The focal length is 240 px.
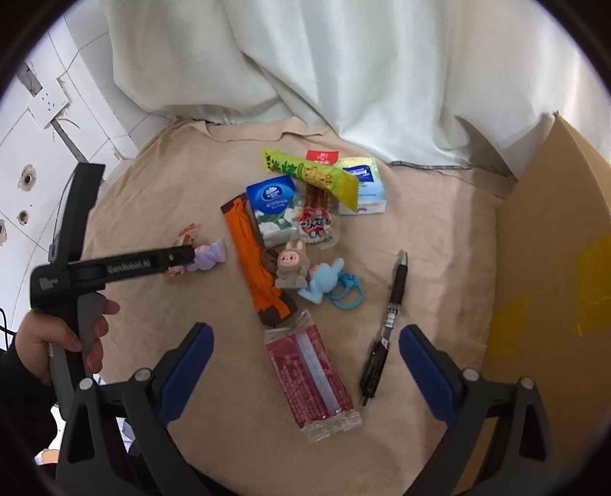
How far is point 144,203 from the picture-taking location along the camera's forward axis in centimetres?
30.6

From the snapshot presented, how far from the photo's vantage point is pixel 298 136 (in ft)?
1.136

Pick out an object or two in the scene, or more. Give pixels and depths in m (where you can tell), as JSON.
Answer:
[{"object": "orange wrapper", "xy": [252, 252]}, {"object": "dark red packet", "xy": [309, 374]}, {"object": "yellow-green stick pack", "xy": [309, 176]}, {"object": "ring", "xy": [338, 304]}, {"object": "black pen", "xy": [390, 317]}, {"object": "red sachet", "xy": [323, 155], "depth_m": 0.305}]

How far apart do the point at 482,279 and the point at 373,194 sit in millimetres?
159

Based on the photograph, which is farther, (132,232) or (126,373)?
(132,232)

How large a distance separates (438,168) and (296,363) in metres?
0.313

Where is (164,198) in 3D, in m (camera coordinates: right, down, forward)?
(-0.211, -0.085, 0.304)

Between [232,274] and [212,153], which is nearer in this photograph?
[232,274]

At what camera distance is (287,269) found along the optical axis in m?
0.210

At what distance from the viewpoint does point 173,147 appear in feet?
1.236

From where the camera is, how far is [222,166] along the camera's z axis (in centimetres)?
32.5

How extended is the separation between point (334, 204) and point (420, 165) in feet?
0.509

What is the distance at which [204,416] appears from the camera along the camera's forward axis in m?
0.172

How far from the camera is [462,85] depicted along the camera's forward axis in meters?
0.171

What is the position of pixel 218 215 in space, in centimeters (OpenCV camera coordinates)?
(-10.6, -4.8, 27.4)

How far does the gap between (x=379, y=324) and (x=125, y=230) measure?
364mm

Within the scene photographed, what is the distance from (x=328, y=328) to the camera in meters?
0.203

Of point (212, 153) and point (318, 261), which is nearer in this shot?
point (318, 261)
